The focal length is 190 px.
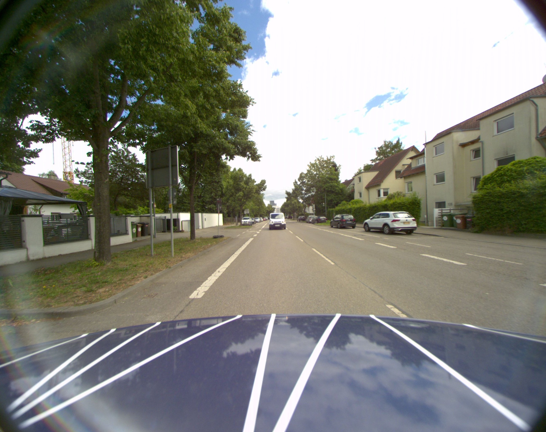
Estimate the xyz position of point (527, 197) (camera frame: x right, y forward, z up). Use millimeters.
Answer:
(12432, 9393, 1030)

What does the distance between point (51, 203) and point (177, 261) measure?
7.16 meters

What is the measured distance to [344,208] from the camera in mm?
32034

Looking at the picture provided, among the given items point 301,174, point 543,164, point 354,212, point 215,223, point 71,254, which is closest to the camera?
point 71,254

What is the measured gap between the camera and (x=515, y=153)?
12.9 metres

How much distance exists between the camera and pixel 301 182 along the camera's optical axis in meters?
46.3

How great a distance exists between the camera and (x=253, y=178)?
30.8 metres

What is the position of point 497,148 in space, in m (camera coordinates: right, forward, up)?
(16.20, 13.88, 5.05)

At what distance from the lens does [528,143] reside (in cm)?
1226

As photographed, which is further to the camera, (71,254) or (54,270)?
(71,254)

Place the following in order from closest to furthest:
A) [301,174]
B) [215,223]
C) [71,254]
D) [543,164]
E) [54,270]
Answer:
[54,270], [71,254], [543,164], [215,223], [301,174]

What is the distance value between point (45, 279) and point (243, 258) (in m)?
5.55

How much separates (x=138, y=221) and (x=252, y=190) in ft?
52.5

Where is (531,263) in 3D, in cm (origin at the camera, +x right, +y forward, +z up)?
(790, 589, -139)

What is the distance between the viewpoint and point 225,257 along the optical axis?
8134 millimetres

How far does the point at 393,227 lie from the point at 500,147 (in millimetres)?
9963

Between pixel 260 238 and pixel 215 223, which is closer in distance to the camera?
pixel 260 238

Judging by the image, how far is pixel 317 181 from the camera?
44.2 meters

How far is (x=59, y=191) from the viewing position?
25.9m

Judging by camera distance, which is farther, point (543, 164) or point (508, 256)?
point (543, 164)

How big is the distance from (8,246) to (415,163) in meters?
32.0

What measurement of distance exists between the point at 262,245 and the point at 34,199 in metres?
10.5

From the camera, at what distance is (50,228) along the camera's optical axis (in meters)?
8.10
